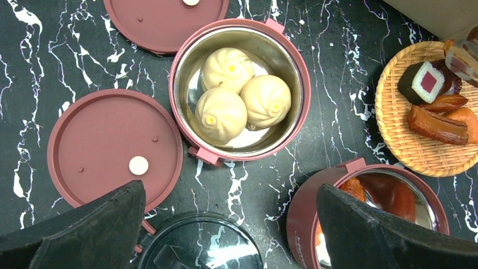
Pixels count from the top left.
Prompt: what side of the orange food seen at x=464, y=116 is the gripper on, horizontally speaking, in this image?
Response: left

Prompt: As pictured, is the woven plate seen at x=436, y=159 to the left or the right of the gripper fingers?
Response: right

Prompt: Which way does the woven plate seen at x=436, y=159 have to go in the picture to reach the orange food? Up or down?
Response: up

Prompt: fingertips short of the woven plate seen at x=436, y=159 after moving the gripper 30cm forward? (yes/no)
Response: no

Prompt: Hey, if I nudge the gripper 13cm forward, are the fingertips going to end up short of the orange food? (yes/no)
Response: yes

